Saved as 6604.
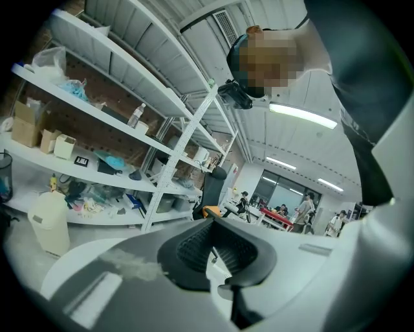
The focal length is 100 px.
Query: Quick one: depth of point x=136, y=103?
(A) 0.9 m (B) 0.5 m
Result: A
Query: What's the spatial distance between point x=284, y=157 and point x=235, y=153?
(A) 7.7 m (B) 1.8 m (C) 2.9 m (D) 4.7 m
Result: B
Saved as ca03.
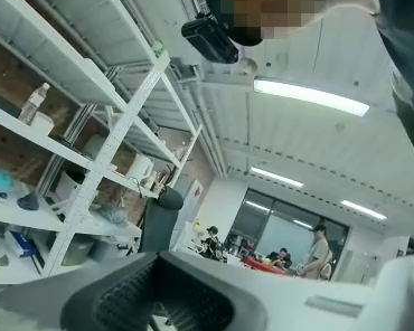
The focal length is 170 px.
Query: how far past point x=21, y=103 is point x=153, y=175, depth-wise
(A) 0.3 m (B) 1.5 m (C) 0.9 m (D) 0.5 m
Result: C
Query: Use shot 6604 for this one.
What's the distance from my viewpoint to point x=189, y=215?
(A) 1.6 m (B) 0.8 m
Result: A
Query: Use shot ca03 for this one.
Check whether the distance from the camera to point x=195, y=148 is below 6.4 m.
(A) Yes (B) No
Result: A
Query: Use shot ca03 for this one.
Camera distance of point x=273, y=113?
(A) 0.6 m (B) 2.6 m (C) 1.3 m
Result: B
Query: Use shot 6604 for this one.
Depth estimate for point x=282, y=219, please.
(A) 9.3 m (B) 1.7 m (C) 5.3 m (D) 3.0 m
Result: B
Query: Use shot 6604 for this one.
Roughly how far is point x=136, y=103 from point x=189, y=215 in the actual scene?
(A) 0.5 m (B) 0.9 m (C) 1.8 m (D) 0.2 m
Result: C
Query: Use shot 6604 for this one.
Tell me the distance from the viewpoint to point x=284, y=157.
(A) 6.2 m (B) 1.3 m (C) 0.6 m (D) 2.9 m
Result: D
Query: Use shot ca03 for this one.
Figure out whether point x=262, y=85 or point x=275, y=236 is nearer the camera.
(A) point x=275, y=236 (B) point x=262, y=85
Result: B
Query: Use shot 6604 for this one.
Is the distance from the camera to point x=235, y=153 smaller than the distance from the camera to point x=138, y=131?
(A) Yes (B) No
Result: B
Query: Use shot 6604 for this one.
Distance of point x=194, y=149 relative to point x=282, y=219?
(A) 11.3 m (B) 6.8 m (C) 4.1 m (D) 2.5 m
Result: D
